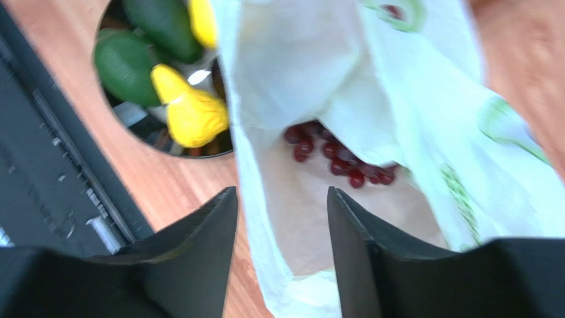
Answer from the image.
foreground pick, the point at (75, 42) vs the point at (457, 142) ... The point at (457, 142).
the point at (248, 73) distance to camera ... 9.5 inches.
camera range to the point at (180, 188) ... 14.7 inches.
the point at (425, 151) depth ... 8.3 inches.
